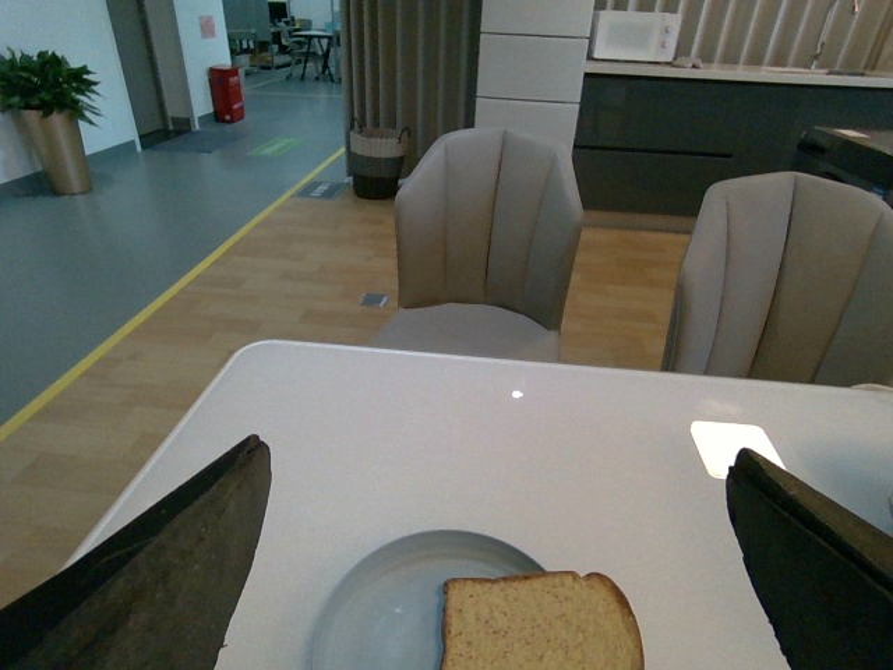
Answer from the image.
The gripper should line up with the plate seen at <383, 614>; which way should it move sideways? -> Left.
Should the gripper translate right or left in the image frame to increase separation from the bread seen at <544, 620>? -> Left.
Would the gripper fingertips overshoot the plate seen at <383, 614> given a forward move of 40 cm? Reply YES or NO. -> YES.
